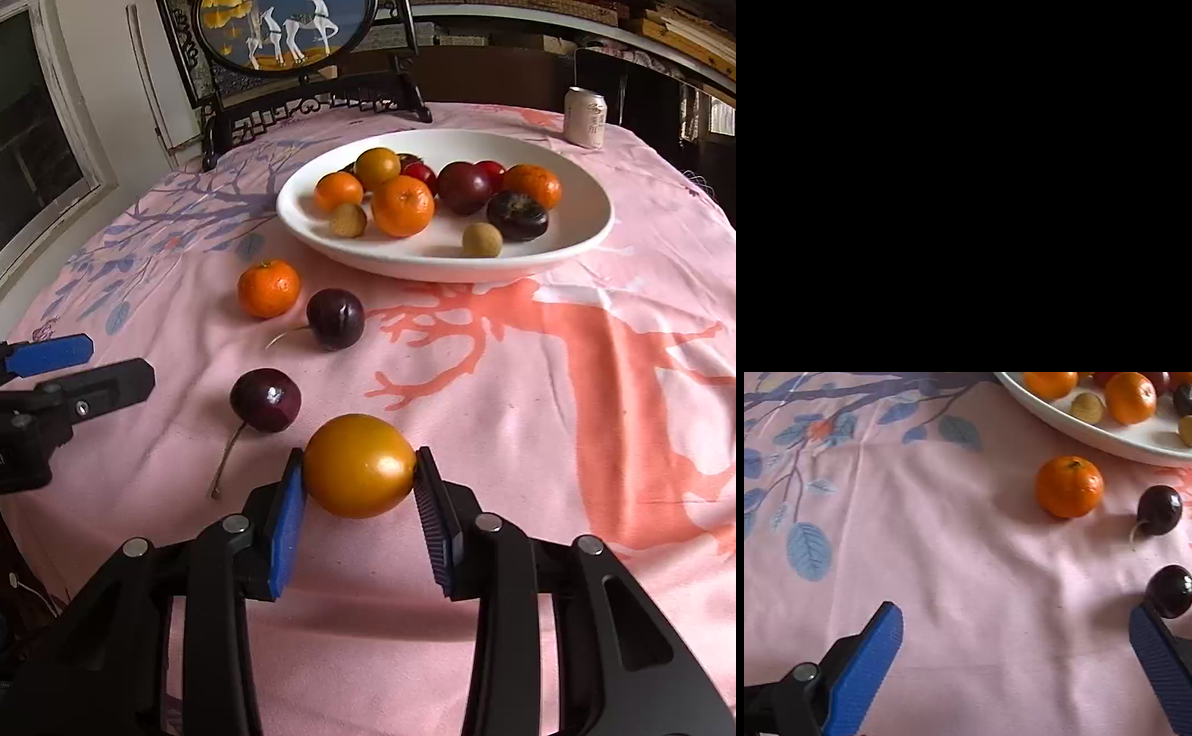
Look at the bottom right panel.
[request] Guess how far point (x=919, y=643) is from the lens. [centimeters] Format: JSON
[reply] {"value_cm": 15.1}
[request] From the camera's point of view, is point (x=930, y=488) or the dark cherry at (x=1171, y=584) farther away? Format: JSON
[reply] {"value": "point (x=930, y=488)"}
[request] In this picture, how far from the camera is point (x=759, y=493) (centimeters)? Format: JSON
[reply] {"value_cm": 19.8}
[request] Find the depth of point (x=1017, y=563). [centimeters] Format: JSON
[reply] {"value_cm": 17.2}
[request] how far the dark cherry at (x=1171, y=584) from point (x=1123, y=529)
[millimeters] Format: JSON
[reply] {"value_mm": 53}
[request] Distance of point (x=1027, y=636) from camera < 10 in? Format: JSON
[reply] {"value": true}
